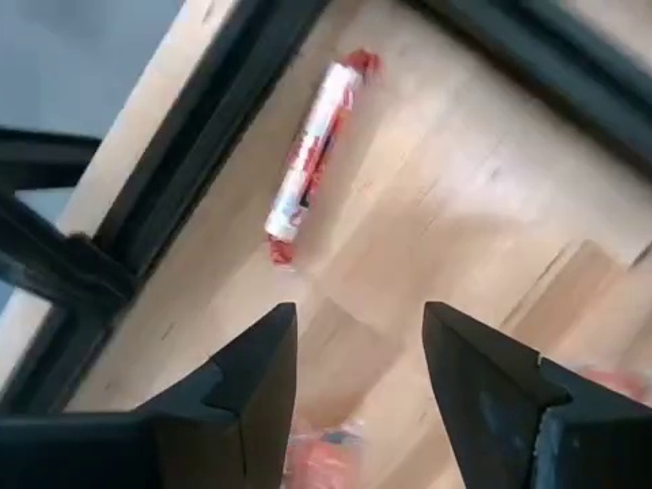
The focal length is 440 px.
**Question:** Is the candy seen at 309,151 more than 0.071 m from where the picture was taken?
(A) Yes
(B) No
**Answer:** A

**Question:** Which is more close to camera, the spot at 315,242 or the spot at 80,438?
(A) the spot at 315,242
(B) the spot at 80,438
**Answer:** B

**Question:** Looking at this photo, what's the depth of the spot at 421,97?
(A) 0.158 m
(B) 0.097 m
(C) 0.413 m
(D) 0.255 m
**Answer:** A

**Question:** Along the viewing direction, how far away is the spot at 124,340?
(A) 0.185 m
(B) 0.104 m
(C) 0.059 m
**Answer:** A

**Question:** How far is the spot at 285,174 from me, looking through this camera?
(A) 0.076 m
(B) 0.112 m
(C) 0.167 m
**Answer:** C

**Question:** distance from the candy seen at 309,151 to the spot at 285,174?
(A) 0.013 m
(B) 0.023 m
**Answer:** A

